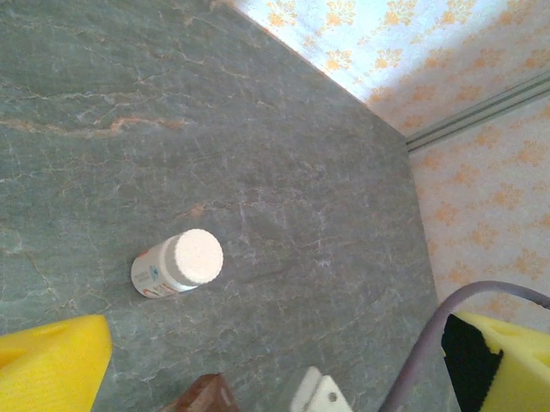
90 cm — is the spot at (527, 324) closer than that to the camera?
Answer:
yes
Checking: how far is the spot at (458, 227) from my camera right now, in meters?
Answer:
0.741 m
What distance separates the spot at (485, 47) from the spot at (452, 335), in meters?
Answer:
0.698 m
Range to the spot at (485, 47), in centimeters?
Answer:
60.5 cm
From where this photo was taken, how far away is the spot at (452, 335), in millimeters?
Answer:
87 mm
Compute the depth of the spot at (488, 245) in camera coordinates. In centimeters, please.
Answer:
68.9 cm
